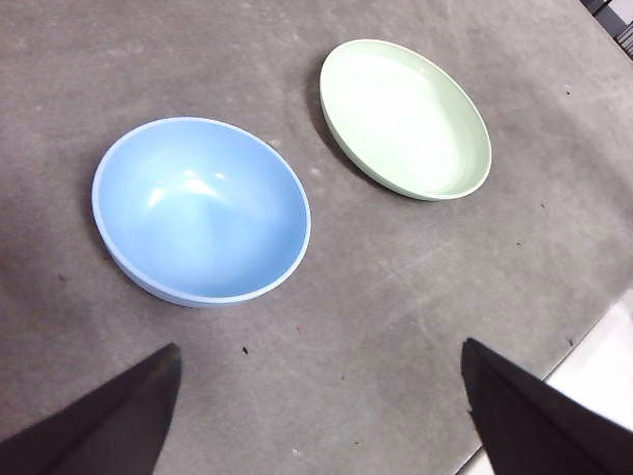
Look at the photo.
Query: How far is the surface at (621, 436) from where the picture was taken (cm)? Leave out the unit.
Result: 7.5
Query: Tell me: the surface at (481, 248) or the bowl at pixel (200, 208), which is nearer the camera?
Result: bowl at pixel (200, 208)
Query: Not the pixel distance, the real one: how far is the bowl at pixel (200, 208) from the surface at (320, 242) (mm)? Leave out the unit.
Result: 102
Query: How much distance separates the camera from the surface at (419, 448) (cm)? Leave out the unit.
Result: 34.1
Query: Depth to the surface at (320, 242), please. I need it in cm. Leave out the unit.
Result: 39.3
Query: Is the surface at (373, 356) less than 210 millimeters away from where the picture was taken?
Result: Nope.
